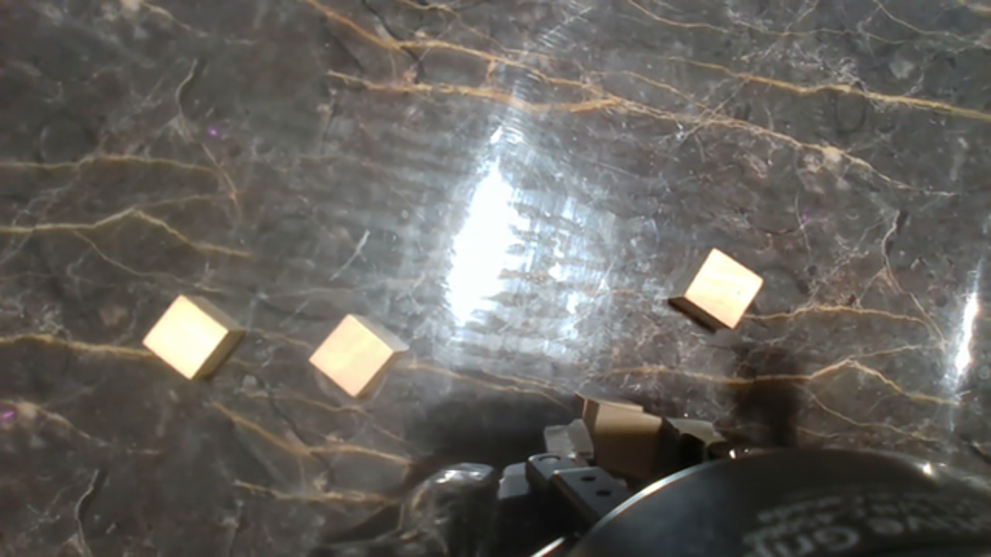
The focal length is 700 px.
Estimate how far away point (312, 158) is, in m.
0.249
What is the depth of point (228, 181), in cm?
24.8
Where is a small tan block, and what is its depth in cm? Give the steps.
Location: (194, 338)
Opposite edges: (164, 314), (223, 360)
Size in pixels = sqrt((223 - 164)^2 + (360 - 314)^2) = 75 px
True size: about 2.4 cm
Depth = focal length * true size / size in pixels = 700 * 2.4 / 75 = 22.4 cm
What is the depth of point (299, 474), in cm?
24.2
